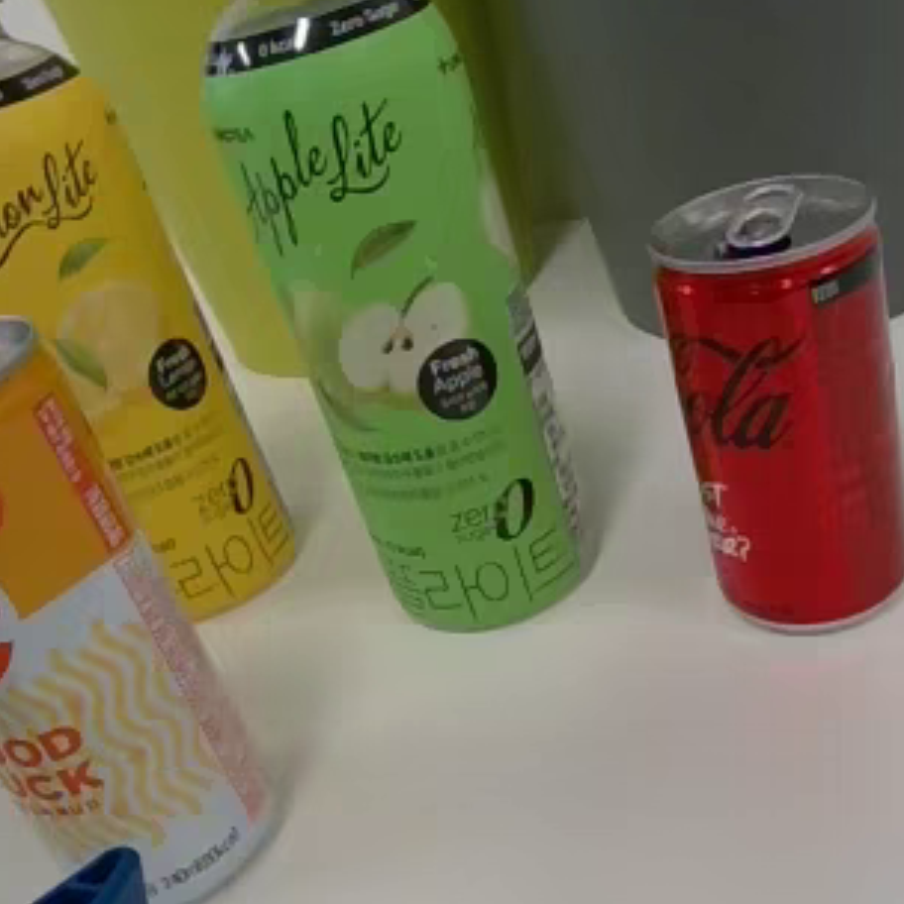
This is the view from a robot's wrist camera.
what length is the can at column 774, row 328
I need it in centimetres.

11.2 centimetres.

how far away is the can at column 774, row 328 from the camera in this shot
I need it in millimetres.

Looks like 253 millimetres.

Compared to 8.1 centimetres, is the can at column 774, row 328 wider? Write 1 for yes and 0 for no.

0

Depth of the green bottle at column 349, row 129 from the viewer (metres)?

Its depth is about 0.261 metres.

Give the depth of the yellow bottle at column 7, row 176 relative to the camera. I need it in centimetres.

I'd say 30.1 centimetres.

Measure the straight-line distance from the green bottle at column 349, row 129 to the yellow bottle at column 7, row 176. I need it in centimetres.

I get 10.5 centimetres.

